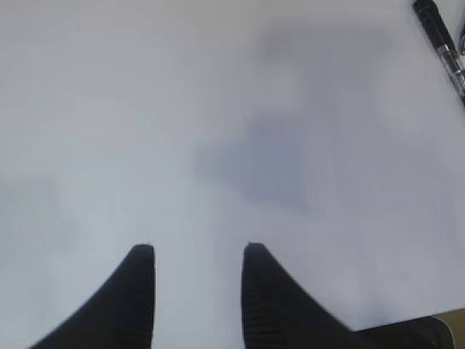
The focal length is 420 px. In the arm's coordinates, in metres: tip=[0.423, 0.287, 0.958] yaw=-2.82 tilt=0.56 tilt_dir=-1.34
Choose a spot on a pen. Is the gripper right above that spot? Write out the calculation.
Pen: at (426, 9)
Where the gripper would land: (179, 256)
Error right in the picture ≈ 0.194 m
Error up in the picture ≈ 0.197 m
Picture right, in the arm's axes = (cos(yaw), sin(yaw)) = (cos(-2.82), sin(-2.82)) = (-0.949, -0.316)
Picture up, in the arm's axes = (-sin(yaw), cos(yaw)) = (0.316, -0.949)
Move = error right × picture right + error up × picture up = 0.194 × (-0.949, -0.316) + 0.197 × (0.316, -0.949) = (-0.122, -0.248) m
Target = tip + move = (0.423, 0.287) + (-0.122, -0.248) = (0.301, 0.039) m
Length of the move = √((-0.122)² + (-0.248)²) = 0.276 m
Lined up (within 0.02 m)? 0.276 ≥ 0.02, so no
